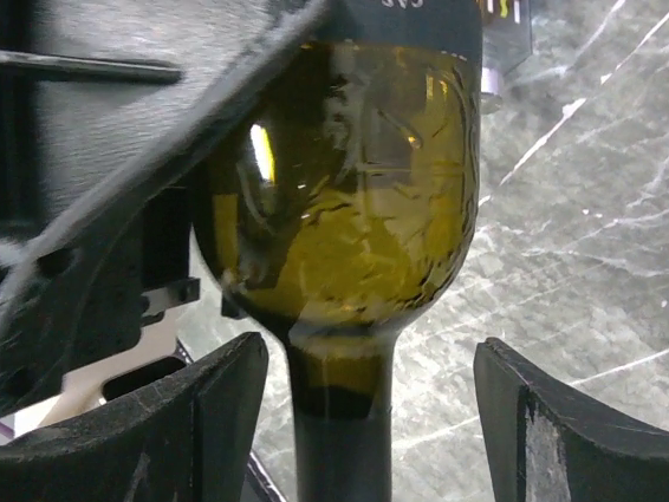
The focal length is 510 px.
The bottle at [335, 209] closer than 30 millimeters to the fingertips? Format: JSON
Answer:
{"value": false}
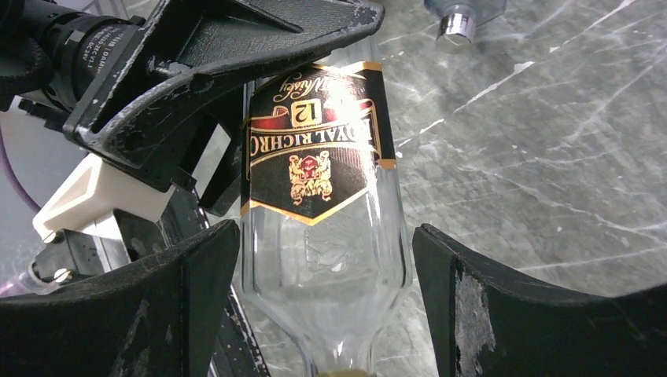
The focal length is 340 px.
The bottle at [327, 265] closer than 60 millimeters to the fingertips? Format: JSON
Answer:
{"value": true}
